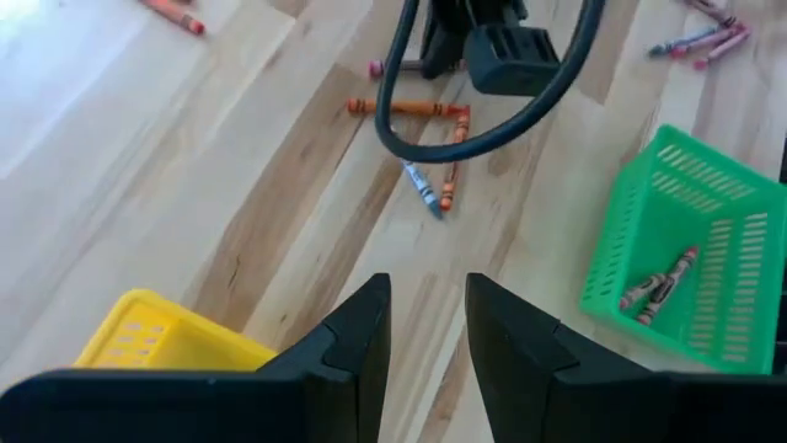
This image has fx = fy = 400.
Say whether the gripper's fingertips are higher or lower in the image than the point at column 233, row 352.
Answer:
higher
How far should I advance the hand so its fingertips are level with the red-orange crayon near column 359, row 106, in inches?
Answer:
about 8.6 inches
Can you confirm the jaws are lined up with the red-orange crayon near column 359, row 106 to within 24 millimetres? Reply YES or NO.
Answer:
NO
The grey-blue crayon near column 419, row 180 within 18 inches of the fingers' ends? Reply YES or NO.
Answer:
YES
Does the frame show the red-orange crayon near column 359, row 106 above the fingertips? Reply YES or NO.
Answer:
YES
